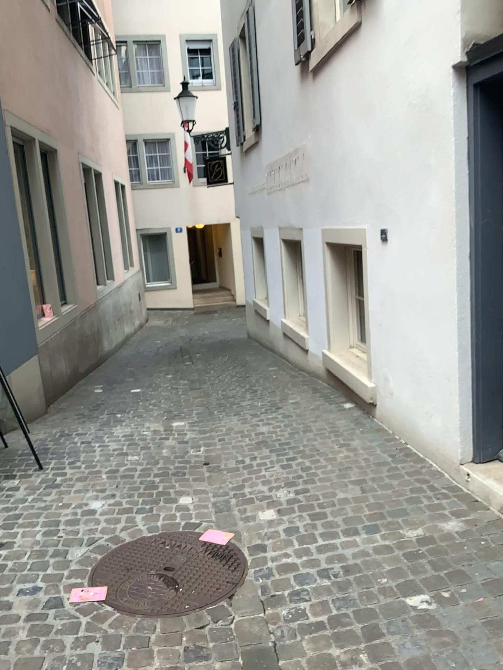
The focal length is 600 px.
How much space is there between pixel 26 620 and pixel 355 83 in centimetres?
386

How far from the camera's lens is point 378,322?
433 cm

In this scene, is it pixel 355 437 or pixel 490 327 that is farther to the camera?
pixel 355 437

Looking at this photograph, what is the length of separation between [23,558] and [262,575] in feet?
3.72

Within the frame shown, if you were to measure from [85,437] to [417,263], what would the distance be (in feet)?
9.13

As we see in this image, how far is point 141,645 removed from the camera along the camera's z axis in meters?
2.23

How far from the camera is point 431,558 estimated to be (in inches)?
104

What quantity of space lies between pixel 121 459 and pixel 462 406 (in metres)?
2.26

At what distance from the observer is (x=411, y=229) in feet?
11.7

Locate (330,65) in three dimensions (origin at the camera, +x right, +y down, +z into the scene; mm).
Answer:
(644, -2204, 4888)

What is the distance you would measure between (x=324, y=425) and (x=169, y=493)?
1458 millimetres

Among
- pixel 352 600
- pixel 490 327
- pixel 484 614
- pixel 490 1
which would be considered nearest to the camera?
pixel 484 614

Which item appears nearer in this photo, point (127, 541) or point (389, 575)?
point (389, 575)

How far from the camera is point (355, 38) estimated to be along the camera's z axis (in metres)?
4.20

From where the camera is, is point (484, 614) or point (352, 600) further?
point (352, 600)

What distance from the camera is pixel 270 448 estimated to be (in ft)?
13.8

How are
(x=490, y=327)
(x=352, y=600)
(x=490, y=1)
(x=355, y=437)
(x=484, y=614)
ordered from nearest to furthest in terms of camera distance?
(x=484, y=614) < (x=352, y=600) < (x=490, y=1) < (x=490, y=327) < (x=355, y=437)

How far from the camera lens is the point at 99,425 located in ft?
16.2

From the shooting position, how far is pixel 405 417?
13.0 feet

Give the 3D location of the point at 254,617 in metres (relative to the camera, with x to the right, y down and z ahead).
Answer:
(0.01, 1.10, 2.39)

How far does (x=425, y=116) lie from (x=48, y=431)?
357 centimetres

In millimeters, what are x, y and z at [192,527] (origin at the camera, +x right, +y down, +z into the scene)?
(-306, 994, 3141)

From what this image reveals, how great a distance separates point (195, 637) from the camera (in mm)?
2277
